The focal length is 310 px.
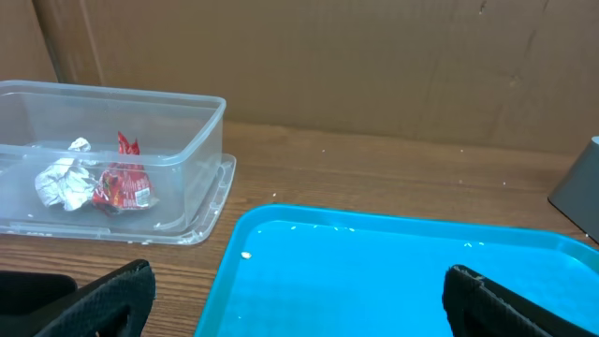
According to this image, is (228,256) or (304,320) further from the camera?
(228,256)

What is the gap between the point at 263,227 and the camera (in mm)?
352

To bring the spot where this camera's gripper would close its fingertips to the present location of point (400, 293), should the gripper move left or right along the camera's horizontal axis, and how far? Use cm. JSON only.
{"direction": "right", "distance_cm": 9.5}

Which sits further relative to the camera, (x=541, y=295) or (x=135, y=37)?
(x=135, y=37)

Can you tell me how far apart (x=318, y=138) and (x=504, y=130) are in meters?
0.366

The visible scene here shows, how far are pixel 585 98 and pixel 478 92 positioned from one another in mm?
192

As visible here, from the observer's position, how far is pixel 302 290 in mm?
282

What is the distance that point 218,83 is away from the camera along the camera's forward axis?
59.4cm

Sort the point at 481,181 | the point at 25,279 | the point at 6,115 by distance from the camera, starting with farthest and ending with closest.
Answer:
1. the point at 481,181
2. the point at 6,115
3. the point at 25,279

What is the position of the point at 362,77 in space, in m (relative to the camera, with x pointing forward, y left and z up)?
(0.564, -0.113, 0.172)

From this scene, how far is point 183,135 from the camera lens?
1.448 feet

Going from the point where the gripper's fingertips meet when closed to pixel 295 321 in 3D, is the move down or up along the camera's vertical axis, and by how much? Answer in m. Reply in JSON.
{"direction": "down", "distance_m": 0.094}

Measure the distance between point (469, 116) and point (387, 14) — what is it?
251 mm

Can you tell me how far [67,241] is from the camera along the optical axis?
31.4 centimetres

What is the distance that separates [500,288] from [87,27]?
28.73 inches

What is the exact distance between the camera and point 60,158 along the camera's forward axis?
0.917 feet

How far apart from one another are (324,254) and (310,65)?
36.9 cm

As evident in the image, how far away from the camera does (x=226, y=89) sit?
598 millimetres

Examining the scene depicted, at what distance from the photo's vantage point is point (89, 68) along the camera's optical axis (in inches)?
23.74

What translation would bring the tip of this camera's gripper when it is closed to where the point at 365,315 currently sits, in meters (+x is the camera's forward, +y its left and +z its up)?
(0.170, -0.057, -0.094)

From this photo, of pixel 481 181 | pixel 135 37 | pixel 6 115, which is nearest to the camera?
pixel 6 115

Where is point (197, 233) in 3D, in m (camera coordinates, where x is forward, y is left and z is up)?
(0.335, 0.115, -0.070)

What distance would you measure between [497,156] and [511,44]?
7.91 inches

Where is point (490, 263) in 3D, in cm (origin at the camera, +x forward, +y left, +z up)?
(33.1, -20.8, -10.3)

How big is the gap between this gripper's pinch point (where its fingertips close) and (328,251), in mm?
240

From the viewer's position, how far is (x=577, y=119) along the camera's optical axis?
571 mm
